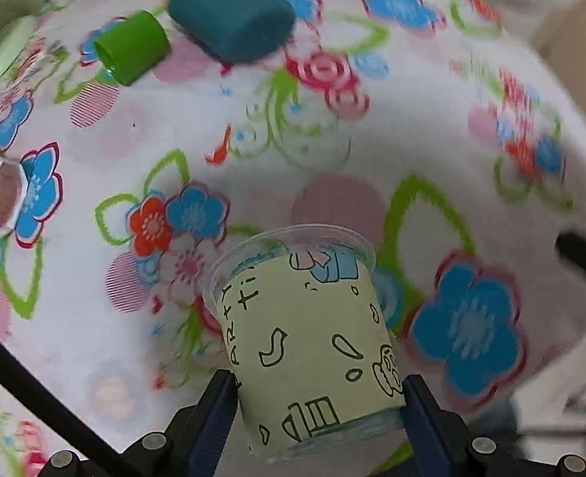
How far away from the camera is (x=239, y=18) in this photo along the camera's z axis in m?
0.187

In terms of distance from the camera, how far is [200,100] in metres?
0.224

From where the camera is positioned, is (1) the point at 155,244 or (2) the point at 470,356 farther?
(1) the point at 155,244

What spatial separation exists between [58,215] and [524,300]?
33.6 cm

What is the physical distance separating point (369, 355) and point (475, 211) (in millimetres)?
148

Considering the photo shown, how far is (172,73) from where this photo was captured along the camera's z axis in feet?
0.771

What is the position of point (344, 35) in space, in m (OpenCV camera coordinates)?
(0.039, -0.172, 0.238)

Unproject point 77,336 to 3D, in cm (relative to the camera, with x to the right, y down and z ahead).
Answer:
(-14.8, 5.9, 18.4)

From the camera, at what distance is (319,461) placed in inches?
6.18

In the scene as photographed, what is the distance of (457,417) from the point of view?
2.98 inches

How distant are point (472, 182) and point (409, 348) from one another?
11.8cm

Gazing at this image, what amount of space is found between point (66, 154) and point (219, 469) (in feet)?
0.856

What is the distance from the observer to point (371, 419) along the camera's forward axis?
0.088m

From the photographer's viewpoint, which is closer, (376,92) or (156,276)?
(156,276)

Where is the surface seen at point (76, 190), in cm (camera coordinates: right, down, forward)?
(-16.3, -4.3, 21.2)

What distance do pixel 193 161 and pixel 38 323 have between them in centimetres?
16.4

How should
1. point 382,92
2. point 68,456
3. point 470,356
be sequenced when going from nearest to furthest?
point 68,456
point 470,356
point 382,92

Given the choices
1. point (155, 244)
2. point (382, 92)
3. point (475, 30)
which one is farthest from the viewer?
point (475, 30)

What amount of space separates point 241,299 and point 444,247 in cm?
13.5

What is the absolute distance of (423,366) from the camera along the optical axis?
16.9 cm

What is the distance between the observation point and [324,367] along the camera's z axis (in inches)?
3.56

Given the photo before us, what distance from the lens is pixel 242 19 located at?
187 millimetres

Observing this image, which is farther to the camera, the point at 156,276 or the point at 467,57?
the point at 467,57
